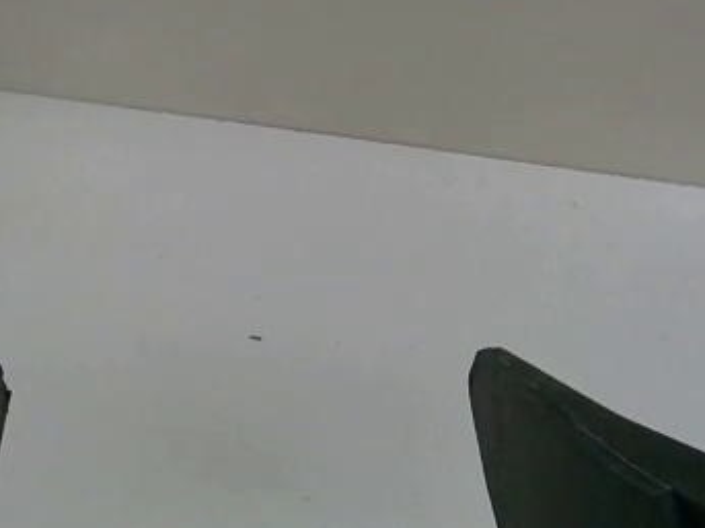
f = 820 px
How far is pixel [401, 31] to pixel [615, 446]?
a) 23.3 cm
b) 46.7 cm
b)

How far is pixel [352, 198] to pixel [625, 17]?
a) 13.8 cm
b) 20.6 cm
b)

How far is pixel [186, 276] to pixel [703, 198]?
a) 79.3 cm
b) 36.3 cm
b)

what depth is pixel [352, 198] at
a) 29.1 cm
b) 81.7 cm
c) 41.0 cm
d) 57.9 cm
d)

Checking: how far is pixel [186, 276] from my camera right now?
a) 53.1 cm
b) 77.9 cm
a)

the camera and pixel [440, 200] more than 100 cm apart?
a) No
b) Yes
a)

